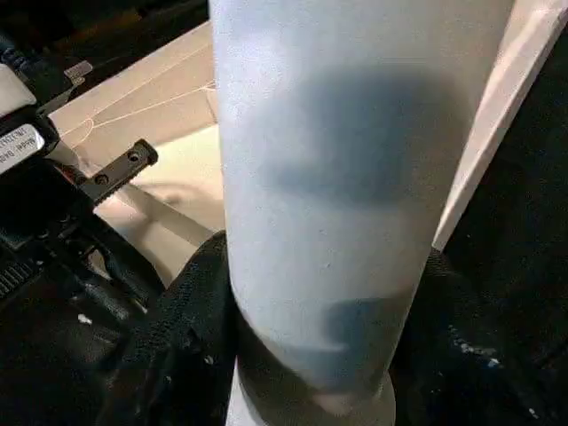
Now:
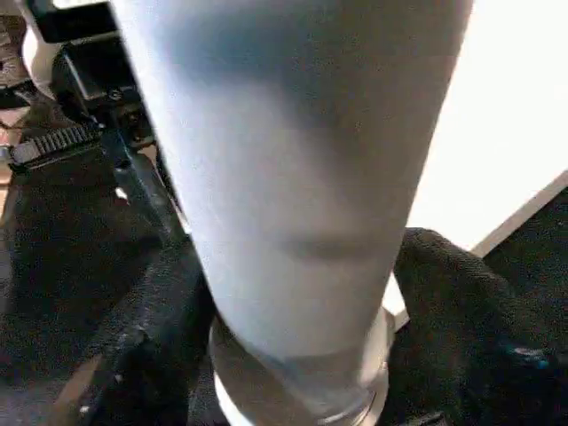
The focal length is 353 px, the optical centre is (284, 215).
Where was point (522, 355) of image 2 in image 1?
on the gripper
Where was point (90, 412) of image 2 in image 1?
on the gripper
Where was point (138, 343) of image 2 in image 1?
on the gripper
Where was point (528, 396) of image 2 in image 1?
on the gripper
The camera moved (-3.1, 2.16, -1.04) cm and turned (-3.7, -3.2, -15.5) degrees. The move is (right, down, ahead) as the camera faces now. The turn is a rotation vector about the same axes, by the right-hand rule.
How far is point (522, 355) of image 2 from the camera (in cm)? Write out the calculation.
Same point in image 1: it moves with the camera, so can't triangulate
Depth by eye ~ 5.9 cm
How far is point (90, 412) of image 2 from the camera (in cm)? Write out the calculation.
Same point in image 1: it moves with the camera, so can't triangulate
Depth by eye ~ 5.3 cm
